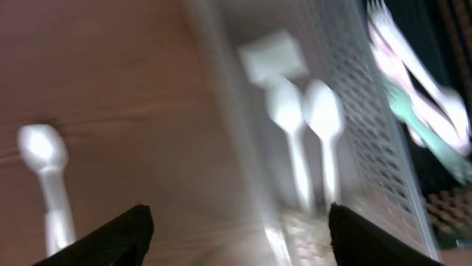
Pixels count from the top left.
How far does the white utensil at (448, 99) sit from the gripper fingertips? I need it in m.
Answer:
0.285 meters
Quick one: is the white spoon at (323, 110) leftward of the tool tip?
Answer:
No
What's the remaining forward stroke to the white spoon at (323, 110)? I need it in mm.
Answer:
196 millimeters
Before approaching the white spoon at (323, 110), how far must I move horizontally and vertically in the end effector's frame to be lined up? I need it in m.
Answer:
Right: 0.102 meters / down: 0.028 meters
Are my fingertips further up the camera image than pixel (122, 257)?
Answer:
Yes
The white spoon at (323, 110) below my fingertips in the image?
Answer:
No
